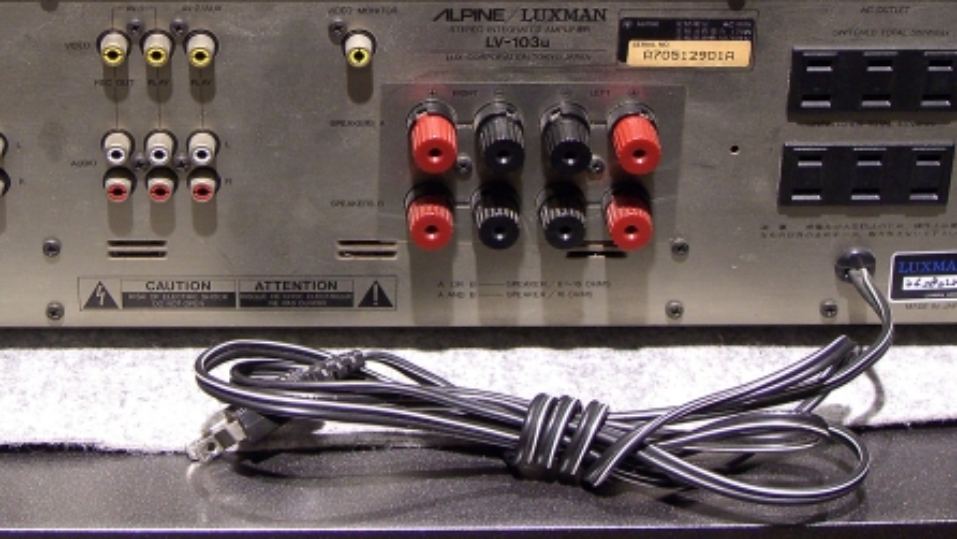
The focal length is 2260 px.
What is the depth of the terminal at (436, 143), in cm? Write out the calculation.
Endpoints: (433, 103), (433, 176)
Actual span ≈ 2.4 cm
Apparent span = 176 - 103 = 73 px
Distance from the camera = focal length * actual span / apparent span = 2260 * 2.4 / 73 = 74.3 cm
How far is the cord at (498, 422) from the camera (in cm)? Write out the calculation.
Endpoints: (192, 448), (891, 347)
Actual span ≈ 23.4 cm
Apparent span = sqrt((891 - 192)^2 + (448 - 347)^2) = 706 px
Distance from the camera = focal length * actual span / apparent span = 2260 * 23.4 / 706 = 74.9 cm
